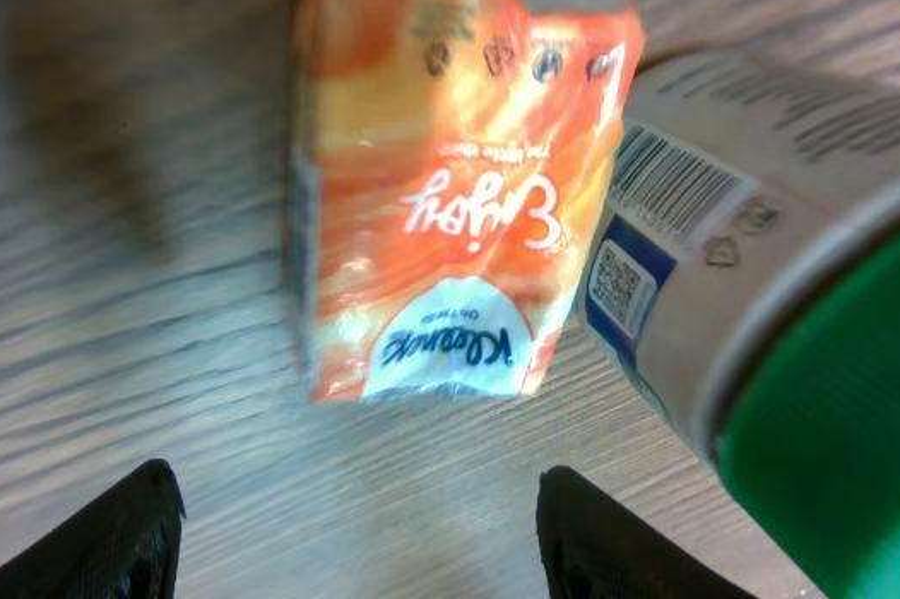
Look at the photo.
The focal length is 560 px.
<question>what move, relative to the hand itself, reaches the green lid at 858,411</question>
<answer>Right 57 mm, up 31 mm and back 19 mm</answer>
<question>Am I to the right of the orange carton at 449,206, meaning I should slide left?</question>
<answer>Nope</answer>
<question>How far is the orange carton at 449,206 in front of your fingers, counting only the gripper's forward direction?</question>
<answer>14 mm</answer>
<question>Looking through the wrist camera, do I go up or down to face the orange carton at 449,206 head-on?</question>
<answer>Up</answer>
